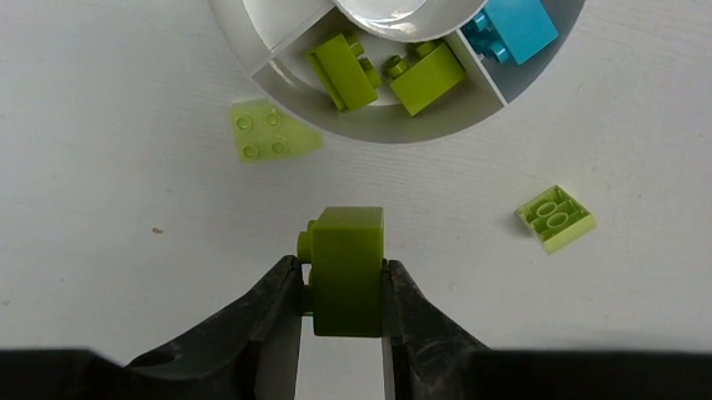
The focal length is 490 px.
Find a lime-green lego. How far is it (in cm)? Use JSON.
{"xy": [348, 270], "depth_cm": 13.6}
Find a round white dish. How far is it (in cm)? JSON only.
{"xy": [345, 125], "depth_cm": 21.3}
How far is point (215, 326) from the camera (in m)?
0.09
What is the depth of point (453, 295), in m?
0.35
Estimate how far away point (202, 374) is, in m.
0.06
